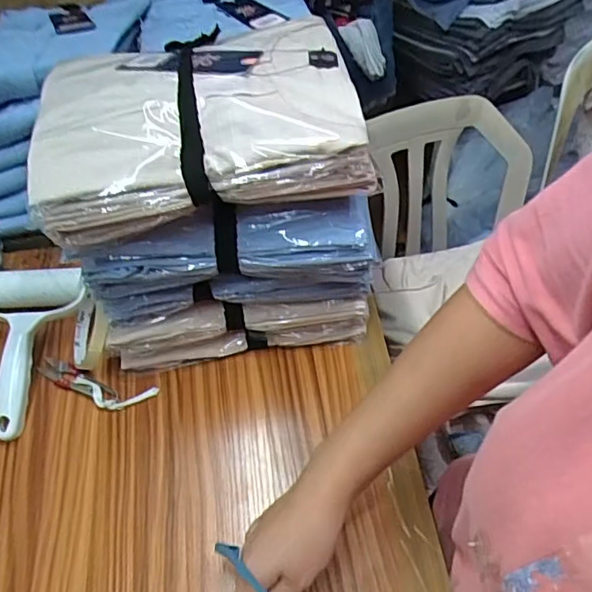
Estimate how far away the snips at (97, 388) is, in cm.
56.5
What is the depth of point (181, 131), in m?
0.433
